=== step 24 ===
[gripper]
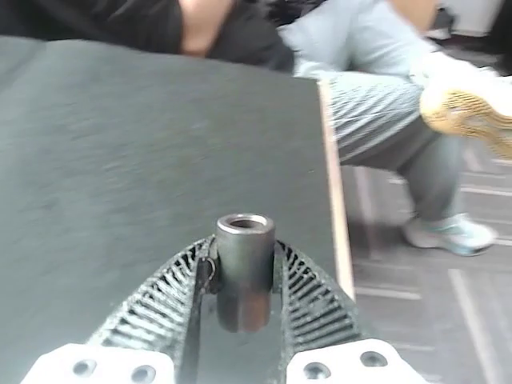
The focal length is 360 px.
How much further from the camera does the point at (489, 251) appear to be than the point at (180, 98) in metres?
0.616
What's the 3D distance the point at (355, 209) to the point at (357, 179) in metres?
0.125
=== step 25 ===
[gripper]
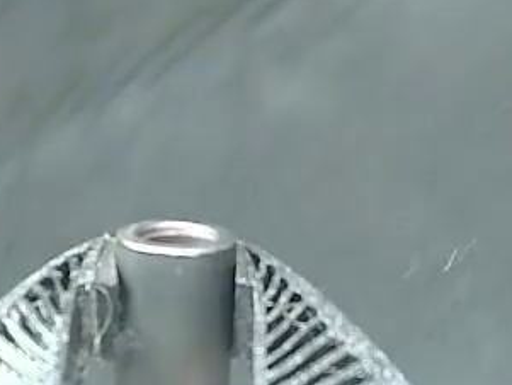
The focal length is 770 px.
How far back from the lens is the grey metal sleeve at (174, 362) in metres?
0.123
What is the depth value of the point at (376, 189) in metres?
0.253
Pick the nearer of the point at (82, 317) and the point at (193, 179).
point at (82, 317)
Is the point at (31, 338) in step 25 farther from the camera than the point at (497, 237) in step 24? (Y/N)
N
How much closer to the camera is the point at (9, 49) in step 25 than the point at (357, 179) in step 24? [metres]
0.830
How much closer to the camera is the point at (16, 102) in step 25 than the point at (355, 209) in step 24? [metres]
0.753
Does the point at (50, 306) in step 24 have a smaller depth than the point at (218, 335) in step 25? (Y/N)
N
